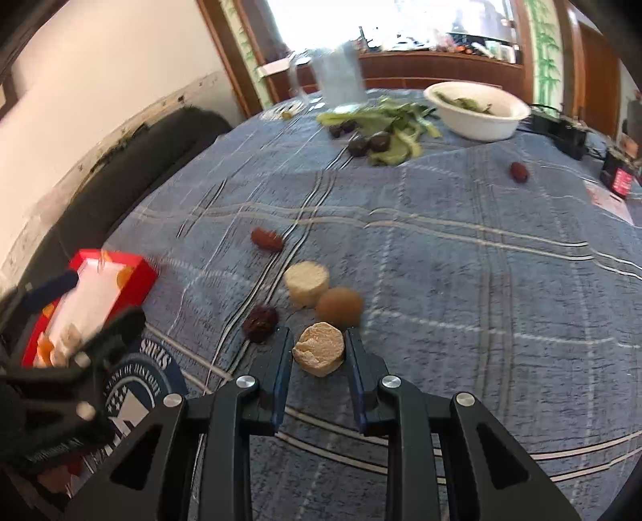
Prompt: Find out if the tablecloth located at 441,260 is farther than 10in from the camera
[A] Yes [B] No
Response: B

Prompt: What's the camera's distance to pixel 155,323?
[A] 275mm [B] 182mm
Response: B

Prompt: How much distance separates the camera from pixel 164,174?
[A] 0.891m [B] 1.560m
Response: A

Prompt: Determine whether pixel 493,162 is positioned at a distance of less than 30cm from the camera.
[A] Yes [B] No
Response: A

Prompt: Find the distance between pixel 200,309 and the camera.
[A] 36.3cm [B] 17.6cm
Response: B

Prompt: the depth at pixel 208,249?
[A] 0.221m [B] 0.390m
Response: A

